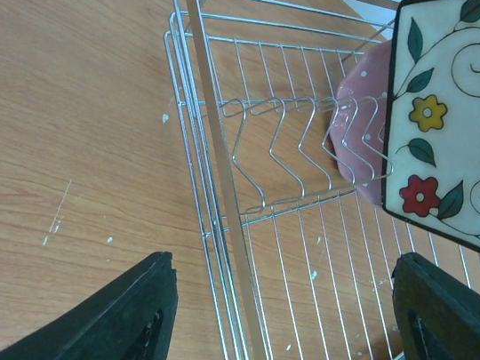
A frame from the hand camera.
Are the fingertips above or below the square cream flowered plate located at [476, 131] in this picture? In the picture, the fingertips are below the square cream flowered plate located at [476, 131].
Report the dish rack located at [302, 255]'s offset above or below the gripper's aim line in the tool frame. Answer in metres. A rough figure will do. The gripper should go 0.18 metres down.
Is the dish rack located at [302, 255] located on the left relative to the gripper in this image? No.
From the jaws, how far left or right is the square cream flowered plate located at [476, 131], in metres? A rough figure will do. Looks like 0.16 metres to the right.
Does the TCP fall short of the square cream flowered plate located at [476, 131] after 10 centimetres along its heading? Yes.
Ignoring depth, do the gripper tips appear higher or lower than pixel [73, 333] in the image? The gripper tips are higher in the image.
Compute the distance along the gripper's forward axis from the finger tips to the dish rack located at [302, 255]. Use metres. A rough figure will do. About 0.21 metres, forward only.
